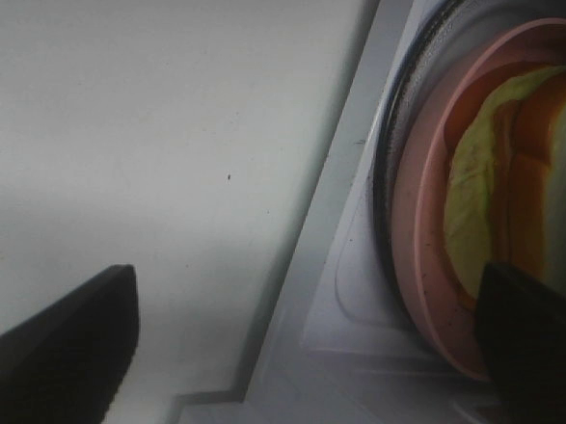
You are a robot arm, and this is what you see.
Question: Would the gripper still be short of the pink plate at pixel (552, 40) after advancing 43 centimeters in the direction it points?
Answer: No

Question: The pink plate relative to the end effector axis, up/down, as seen from the wrist camera?
Answer: Up by 4.4 centimeters

Question: Is the pink plate positioned to the left or right of the gripper in this frame?
Answer: Right

